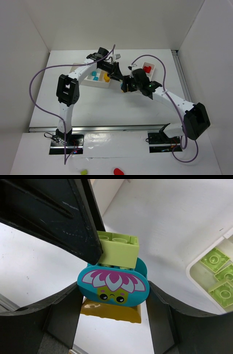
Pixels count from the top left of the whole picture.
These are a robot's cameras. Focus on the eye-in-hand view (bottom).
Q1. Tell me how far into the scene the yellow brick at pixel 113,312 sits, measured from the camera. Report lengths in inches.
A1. About 5.3in

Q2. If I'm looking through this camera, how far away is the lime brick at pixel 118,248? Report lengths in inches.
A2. About 4.2in

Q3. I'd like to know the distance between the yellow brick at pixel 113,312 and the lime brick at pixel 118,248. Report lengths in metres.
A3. About 0.063m

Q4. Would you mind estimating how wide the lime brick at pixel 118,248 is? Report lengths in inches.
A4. About 1.1in

